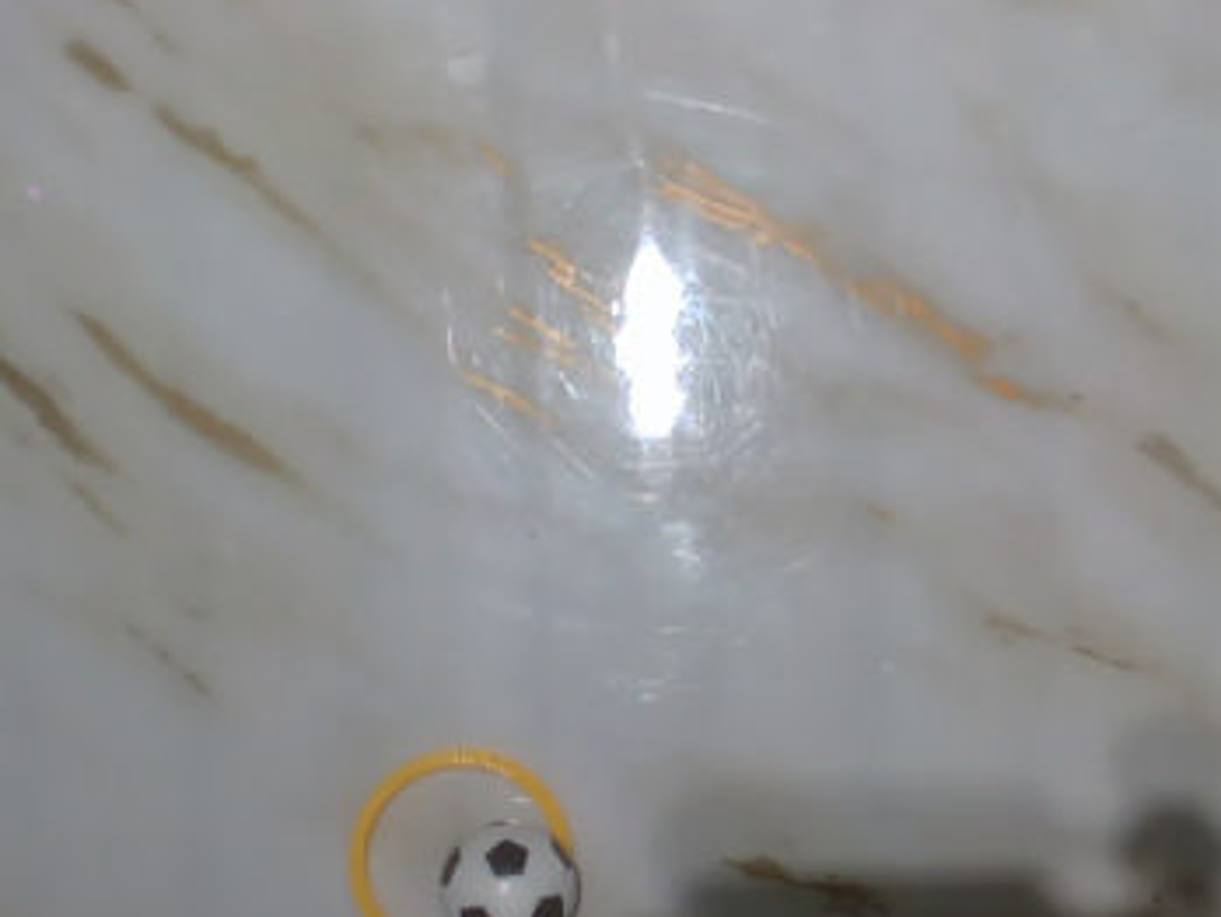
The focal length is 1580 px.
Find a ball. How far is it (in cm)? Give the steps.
Location: (509, 869)
Edges: (442, 890), (579, 890)
Size in the image = 579 - 442 = 137 px
Actual size: about 3.5 cm
Depth = focal length * actual size / size in the image = 1580 * 3.5 / 137 = 40.4 cm
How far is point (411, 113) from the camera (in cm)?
42.3
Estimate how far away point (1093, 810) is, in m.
0.427
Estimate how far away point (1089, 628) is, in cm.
42.6
